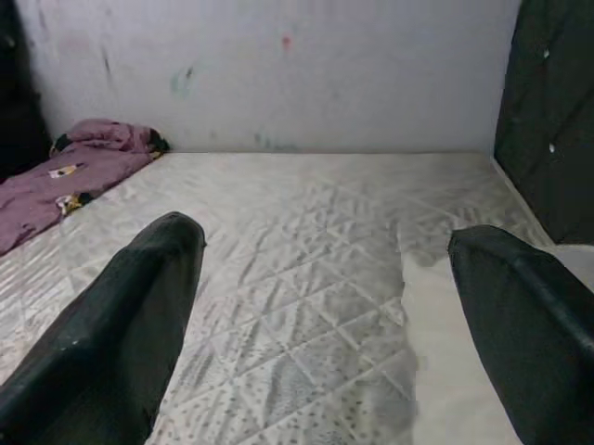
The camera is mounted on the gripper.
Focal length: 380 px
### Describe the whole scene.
A light, quilted covering with a diamond stitch pattern stretches back to a whitish wall that has several coloured marks on it. A crumpled purple cloth lies on the left, and a dark padded-looking panel stands on the right. Two dark gripper fingers come in from the lower corners, and a plain pale patch lies near the right one.

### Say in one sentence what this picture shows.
A gripper's two dark fingers reach over a pale quilted surface, with a bunched purple cloth on the left and a stained whitish wall behind.

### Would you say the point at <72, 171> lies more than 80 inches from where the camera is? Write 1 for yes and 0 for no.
0

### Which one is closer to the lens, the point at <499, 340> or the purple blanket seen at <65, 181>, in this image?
point at <499, 340>

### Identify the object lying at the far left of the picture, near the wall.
It is a bunched-up purple cloth with a few patterned patches.

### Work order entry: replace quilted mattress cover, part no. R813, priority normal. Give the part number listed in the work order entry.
R813

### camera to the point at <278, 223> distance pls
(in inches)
39.2

